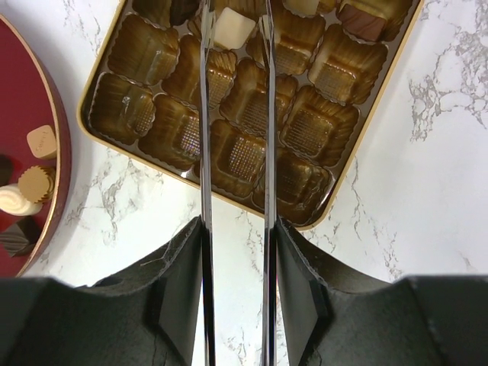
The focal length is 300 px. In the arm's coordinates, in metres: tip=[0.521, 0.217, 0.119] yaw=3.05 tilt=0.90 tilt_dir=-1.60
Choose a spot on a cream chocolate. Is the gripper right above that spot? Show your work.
Cream chocolate: at (232, 27)
Spot straight below the gripper: (249, 212)
Offset right in the image ~ -0.010 m
Offset up in the image ~ 0.140 m
Image right, in the arm's axes = (cos(yaw), sin(yaw)) = (cos(3.05), sin(3.05)) = (-0.996, 0.091)
Image up, in the arm's axes = (-sin(yaw), cos(yaw)) = (-0.091, -0.996)
Move = offset right * image right + offset up * image up = -0.010 * (-0.996, 0.091) + 0.140 * (-0.091, -0.996) = (-0.003, -0.140) m
New position = tip + move = (0.521, 0.217) + (-0.003, -0.140) = (0.518, 0.077) m
Length of the move = sqrt((-0.003)**2 + (-0.140)**2) = 0.140 m
Lined up (within 0.02 m)? 0.140 >= 0.02, so no
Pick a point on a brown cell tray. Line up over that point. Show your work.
Brown cell tray: at (221, 114)
Spot straight below the gripper: (249, 212)
Offset right in the image ~ -0.015 m
Offset up in the image ~ 0.069 m
Image right, in the arm's axes = (cos(yaw), sin(yaw)) = (cos(3.05), sin(3.05)) = (-0.996, 0.091)
Image up, in the arm's axes = (-sin(yaw), cos(yaw)) = (-0.091, -0.996)
Move = offset right * image right + offset up * image up = -0.015 * (-0.996, 0.091) + 0.069 * (-0.091, -0.996) = (0.009, -0.070) m
New position = tip + move = (0.521, 0.217) + (0.009, -0.070) = (0.530, 0.147) m
Length of the move = sqrt(0.009**2 + (-0.070)**2) = 0.071 m
Already lined up (within 0.02 m)? 0.071 >= 0.02, so no
